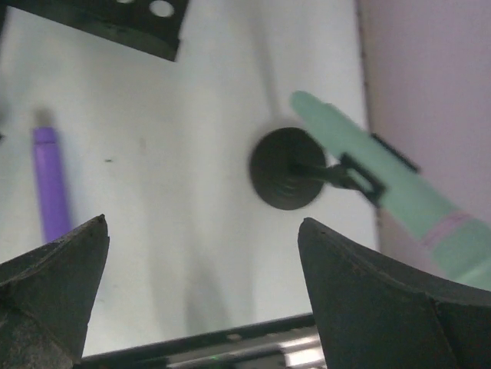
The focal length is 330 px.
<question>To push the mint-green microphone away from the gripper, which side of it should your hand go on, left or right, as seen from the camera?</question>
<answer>left</answer>
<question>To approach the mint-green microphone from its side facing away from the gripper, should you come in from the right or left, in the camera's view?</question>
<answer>right</answer>
